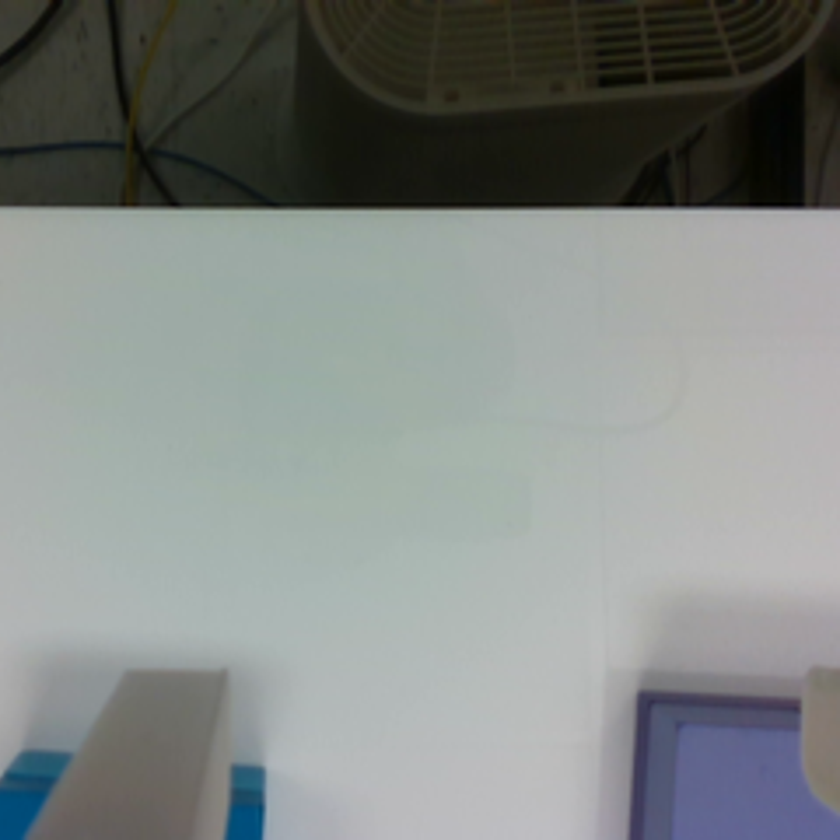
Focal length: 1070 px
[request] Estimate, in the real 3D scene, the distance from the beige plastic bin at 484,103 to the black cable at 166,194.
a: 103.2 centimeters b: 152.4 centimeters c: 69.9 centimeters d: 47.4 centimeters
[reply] d
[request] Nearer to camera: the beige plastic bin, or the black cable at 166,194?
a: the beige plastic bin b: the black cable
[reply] a
